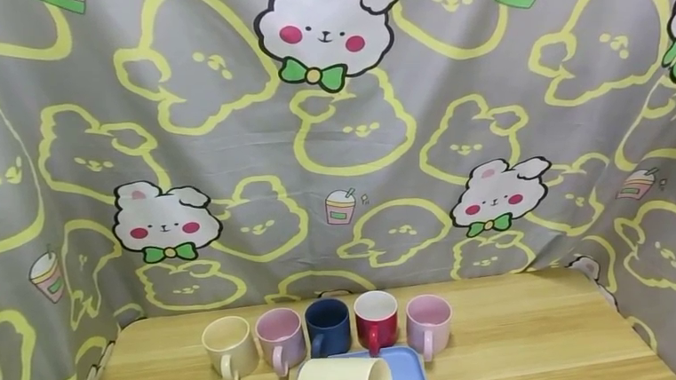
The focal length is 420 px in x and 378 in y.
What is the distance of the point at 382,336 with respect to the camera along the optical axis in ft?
2.40

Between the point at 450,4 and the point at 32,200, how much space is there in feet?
2.08

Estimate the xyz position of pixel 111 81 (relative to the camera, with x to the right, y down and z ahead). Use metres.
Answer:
(-0.320, -0.170, 0.635)

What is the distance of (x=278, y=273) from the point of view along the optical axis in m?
0.83

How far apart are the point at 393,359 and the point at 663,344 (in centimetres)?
47.0

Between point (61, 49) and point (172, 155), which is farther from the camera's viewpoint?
point (172, 155)

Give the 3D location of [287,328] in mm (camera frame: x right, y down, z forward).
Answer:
(-90, 273, 729)

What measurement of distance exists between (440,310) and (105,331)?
24.04 inches

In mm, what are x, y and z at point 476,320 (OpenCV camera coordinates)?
(274, 285, 788)

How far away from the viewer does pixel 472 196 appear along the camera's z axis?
0.79 meters

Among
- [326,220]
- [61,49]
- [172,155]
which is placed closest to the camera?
[61,49]

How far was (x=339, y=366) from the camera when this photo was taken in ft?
1.57

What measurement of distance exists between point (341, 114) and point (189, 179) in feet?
0.89

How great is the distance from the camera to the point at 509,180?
78.3 cm

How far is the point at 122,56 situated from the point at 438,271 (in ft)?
2.29

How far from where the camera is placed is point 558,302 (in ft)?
2.66

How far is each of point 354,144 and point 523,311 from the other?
0.50 meters

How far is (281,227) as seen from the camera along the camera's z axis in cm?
76.9

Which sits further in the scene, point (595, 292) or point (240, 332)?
point (595, 292)

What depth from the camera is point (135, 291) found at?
84.4 centimetres

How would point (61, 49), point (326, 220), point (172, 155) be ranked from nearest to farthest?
point (61, 49) < point (172, 155) < point (326, 220)

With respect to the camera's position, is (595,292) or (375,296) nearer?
(375,296)

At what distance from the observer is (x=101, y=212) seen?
735 mm
